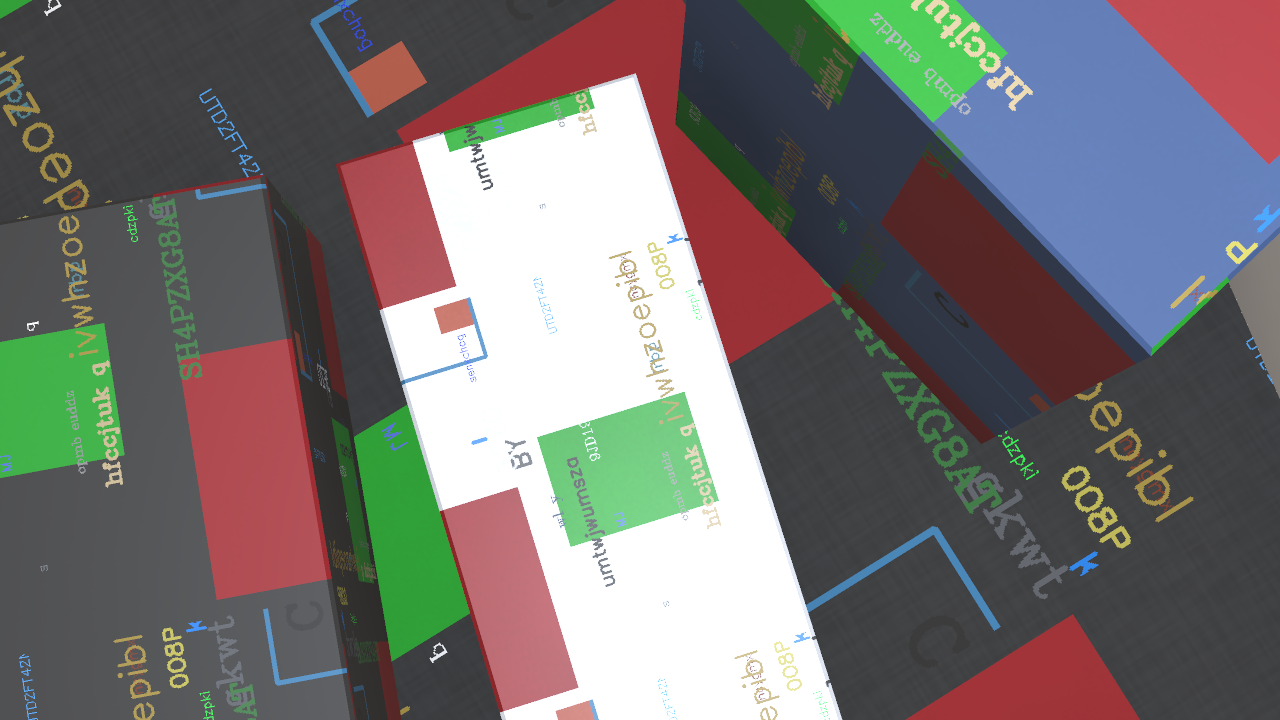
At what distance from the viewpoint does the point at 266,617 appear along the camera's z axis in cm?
38.6

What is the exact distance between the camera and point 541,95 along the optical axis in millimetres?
476

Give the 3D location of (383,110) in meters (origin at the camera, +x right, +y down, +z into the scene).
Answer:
(-0.059, -0.057, 0.476)

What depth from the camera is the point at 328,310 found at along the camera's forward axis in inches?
18.16

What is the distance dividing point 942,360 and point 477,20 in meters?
0.136

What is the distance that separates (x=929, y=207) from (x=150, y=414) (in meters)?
0.151

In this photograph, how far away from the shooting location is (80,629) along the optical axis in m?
0.386

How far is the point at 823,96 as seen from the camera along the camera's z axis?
354 mm

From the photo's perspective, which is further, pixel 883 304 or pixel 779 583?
pixel 883 304

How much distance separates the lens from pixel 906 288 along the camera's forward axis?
0.411 metres

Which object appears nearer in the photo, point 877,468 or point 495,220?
point 495,220

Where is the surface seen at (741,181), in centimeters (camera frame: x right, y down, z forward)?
(2.3, -4.0, 46.3)

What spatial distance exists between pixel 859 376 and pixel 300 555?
0.469ft

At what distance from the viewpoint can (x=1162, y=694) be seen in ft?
1.507

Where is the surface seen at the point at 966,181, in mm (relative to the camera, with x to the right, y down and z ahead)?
(51, -28, 323)

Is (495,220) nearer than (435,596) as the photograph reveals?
Yes

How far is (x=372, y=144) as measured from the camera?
475 mm

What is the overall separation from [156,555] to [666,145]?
0.512ft

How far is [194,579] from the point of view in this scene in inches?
15.23

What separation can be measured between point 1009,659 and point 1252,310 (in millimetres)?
95

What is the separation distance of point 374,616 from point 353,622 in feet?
0.117
